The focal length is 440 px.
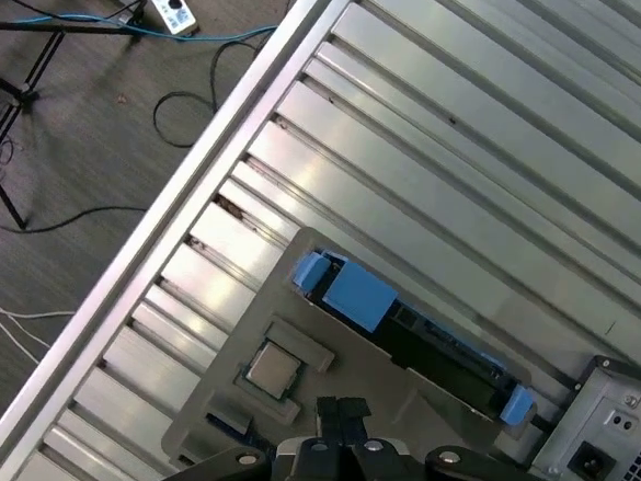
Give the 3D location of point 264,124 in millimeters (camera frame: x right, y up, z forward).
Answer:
(-46, 94, 355)

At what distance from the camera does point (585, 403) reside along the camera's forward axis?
335 mm

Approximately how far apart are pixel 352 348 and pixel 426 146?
0.566 ft

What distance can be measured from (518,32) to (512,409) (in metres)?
0.314

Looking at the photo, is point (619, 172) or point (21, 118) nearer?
point (619, 172)

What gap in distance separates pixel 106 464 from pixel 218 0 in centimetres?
124.0

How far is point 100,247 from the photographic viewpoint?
1.173 metres

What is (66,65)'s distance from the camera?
1189mm

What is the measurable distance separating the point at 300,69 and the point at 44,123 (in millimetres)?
1128

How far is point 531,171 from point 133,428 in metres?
0.381

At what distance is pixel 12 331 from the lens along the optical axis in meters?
1.150

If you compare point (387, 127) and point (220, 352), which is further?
point (387, 127)

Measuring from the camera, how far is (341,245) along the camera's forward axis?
0.346 meters

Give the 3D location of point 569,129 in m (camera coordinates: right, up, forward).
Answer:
(0.203, 0.090, 0.359)

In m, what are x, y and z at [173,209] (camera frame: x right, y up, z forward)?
(-0.119, 0.025, 0.350)

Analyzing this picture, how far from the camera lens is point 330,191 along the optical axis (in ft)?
1.151

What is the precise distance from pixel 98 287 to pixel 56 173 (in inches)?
40.36

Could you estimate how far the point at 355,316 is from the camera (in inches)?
7.30

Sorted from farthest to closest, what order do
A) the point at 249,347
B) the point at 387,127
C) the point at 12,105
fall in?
1. the point at 12,105
2. the point at 387,127
3. the point at 249,347

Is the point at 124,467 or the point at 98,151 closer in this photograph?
the point at 124,467

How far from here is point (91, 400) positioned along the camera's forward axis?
334mm

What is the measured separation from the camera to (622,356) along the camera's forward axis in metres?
0.350

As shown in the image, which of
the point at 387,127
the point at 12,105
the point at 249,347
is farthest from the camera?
the point at 12,105
